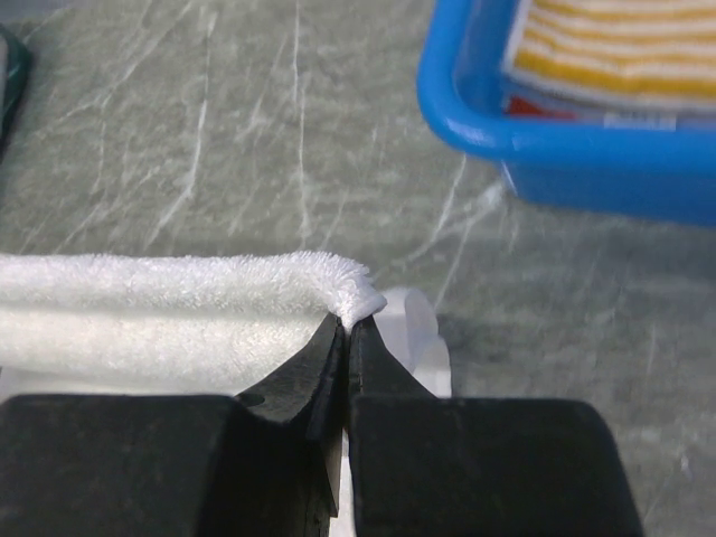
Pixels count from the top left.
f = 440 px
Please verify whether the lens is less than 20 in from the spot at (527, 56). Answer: Yes
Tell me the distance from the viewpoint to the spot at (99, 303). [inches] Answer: 7.2 in
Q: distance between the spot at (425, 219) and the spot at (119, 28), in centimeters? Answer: 45.1 cm
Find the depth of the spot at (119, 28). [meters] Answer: 0.503 m
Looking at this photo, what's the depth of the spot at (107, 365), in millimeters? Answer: 192 mm
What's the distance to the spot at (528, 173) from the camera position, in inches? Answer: 9.5 in
